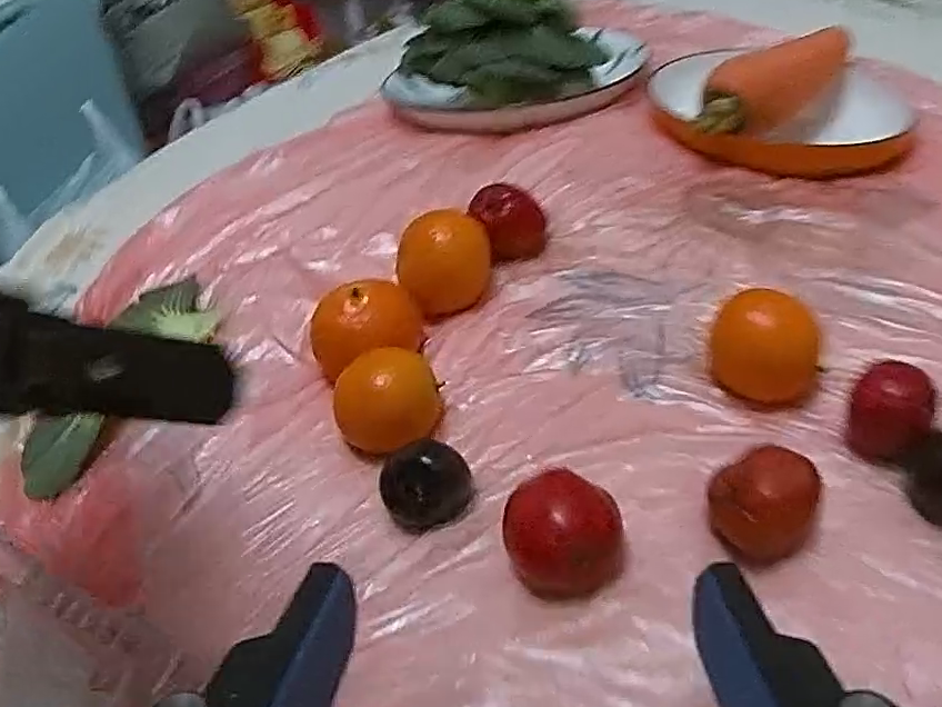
(1) Tell me: right or left, which way does the orange at (762, 335) have to move to be centred across the width of the photo?
Solution: left
(2) The orange at (762, 335) is fixed in place. Closer to the camera or farther from it: which way does the carrot have to go to reach it?
Solution: closer
(3) From the camera's view, to reach the orange at (762, 335), which way must the red apple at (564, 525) travel horizontally?
Solution: right
(4) Is the red apple slimmer than 50 millimeters?
Solution: yes
(5) Does sliding the red apple across to the carrot bring it closer to the camera or take it farther from the camera?
Solution: farther
(6) Which lateral direction should the carrot be displaced in so that it is horizontally centred in the frame, the camera remaining stationary?
Solution: left
(7) If the robot picked up the carrot, which way would it have to carry it in the image to reach the orange at (762, 335), down or up?
Solution: down
(8) To reach the carrot, which vertical direction in the picture must the red apple travel?
Solution: up
